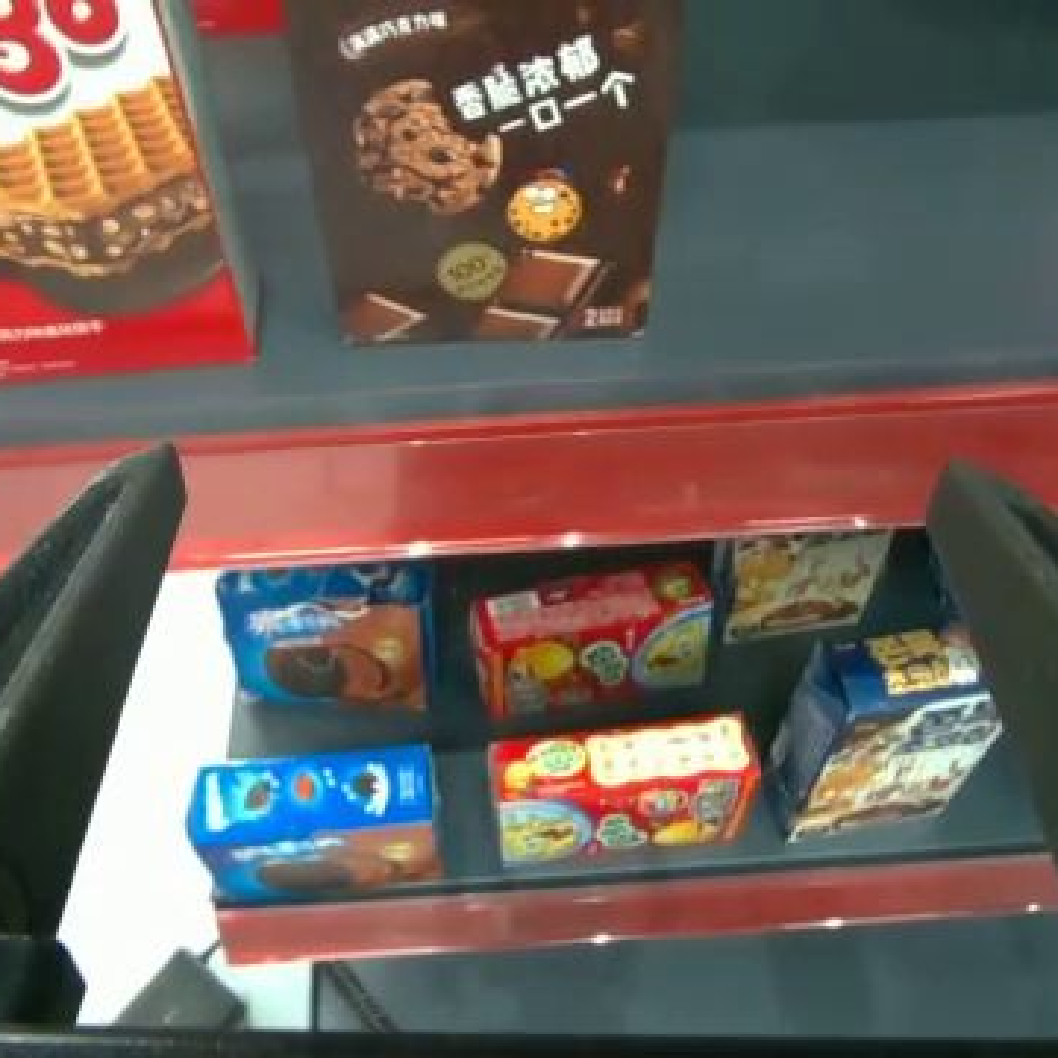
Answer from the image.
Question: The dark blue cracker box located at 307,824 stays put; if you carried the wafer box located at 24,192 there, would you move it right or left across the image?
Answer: Right.

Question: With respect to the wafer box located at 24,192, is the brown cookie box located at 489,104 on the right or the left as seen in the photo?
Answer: Right.

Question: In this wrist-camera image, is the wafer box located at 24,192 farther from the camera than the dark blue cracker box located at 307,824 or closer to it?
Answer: Closer.

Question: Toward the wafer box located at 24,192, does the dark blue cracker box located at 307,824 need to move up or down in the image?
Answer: Up.

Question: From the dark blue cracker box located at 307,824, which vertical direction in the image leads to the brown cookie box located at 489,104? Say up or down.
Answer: Up.

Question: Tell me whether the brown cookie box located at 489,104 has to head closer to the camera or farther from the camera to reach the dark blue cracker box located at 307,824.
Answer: Farther.

